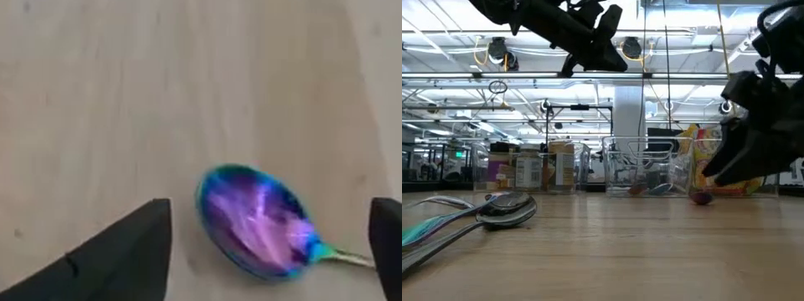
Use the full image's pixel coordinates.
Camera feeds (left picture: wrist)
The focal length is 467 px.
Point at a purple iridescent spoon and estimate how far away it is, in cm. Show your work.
Location: (255, 221)
Opposite edges: (246, 272), (302, 205)
Apparent size = √((302 − 246)² + (272 − 205)²) = 87 px
Real size ≈ 2.7 cm
Depth = focal length × real size / apparent size = 467 × 2.7 / 87 = 14.5 cm
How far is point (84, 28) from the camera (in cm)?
17.3
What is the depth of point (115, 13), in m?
0.180
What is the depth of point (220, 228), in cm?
13.7
